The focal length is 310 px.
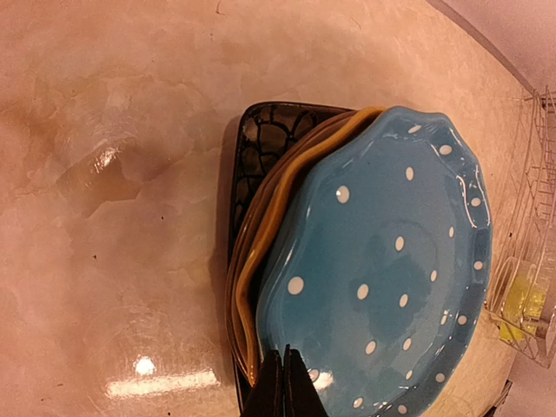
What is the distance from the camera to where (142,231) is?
0.142 m

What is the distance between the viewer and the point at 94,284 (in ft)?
0.431

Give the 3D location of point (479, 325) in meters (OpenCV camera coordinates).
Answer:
(0.285, 0.165, 0.351)

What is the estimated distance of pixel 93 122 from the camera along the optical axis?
12.4cm

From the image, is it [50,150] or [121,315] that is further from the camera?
[121,315]

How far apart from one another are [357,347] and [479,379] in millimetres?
480

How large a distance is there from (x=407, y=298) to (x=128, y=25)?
0.212 meters

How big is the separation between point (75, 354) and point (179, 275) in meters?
0.076

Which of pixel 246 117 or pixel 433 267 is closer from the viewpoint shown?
pixel 246 117

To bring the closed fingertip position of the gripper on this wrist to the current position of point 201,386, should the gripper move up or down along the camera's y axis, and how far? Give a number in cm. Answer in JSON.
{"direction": "down", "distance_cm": 5.8}

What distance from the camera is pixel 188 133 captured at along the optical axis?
0.484 feet

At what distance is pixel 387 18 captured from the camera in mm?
208

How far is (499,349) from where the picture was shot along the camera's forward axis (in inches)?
17.26

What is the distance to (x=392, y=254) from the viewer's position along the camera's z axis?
14.8 centimetres

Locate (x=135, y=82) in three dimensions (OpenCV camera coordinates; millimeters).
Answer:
(-71, -62, 132)

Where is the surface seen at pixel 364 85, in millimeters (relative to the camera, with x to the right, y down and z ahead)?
(61, -88, 200)

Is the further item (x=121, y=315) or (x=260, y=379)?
(x=121, y=315)

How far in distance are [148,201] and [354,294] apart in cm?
10.8

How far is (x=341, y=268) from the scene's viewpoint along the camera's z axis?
0.131 m

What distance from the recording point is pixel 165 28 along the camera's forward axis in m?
0.134

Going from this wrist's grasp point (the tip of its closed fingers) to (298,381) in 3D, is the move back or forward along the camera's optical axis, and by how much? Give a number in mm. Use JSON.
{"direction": "back", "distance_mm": 23}

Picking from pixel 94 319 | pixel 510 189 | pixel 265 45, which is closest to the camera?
pixel 94 319

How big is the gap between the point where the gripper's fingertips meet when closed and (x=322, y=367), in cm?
4.6

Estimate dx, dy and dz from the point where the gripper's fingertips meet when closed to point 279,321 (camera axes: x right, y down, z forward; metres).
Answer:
(-0.001, -0.010, 0.012)

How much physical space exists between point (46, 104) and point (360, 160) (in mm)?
151

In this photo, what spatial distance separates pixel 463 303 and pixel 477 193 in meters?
0.084

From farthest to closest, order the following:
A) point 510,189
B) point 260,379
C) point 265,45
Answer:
point 510,189
point 265,45
point 260,379
